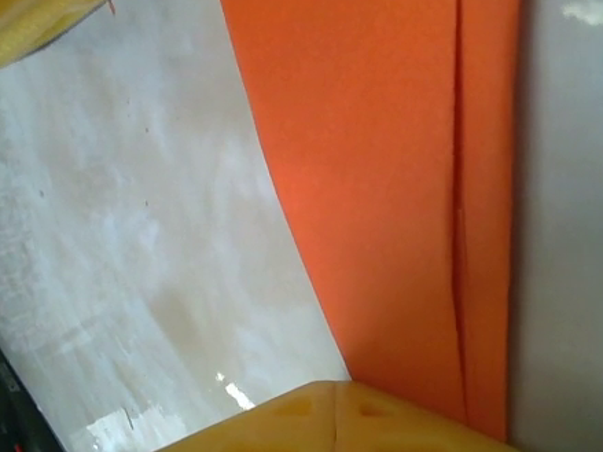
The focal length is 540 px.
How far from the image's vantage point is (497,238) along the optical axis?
0.062 meters

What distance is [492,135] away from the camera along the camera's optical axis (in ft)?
0.193

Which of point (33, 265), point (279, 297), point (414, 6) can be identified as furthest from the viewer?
point (33, 265)

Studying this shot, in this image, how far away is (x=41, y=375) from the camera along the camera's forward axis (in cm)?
31.8

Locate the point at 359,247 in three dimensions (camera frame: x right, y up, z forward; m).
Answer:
(0.009, -0.003, 0.080)

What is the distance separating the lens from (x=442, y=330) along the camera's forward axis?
7.2 centimetres

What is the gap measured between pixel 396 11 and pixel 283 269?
0.052 m

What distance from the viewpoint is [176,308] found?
0.470ft

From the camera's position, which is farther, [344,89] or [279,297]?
[279,297]

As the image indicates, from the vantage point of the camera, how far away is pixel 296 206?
88 mm

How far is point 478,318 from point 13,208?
0.253m

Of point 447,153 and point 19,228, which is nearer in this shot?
point 447,153

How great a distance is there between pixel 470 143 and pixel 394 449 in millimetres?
41

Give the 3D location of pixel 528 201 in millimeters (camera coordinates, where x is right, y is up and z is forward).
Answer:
(25, 3, 59)

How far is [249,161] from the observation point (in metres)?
0.099

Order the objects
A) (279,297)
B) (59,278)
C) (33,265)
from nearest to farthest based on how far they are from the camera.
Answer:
(279,297) < (59,278) < (33,265)

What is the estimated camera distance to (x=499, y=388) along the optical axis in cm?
6.8

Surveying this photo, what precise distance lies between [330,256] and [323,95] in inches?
0.99

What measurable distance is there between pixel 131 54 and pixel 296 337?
0.074 meters

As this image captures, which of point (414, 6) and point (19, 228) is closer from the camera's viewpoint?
point (414, 6)

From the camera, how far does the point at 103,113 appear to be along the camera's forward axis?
0.477 ft

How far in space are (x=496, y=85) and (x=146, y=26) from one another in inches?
3.33

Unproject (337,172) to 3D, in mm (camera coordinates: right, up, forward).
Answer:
(5, 8, 79)
